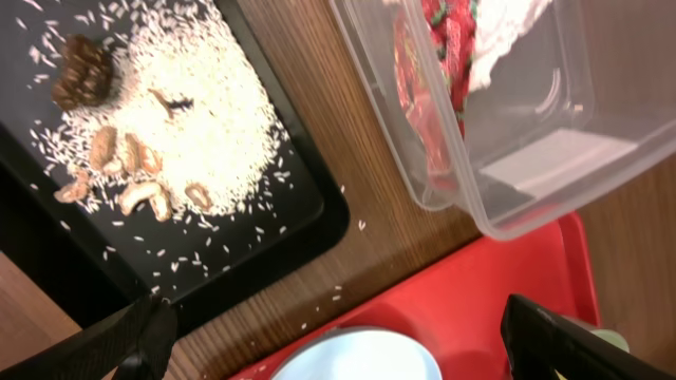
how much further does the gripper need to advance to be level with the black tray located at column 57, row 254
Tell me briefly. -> 12 cm.
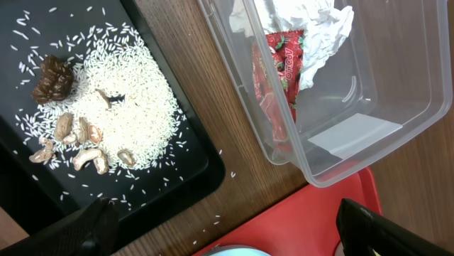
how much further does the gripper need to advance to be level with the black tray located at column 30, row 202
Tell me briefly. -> 10 cm.
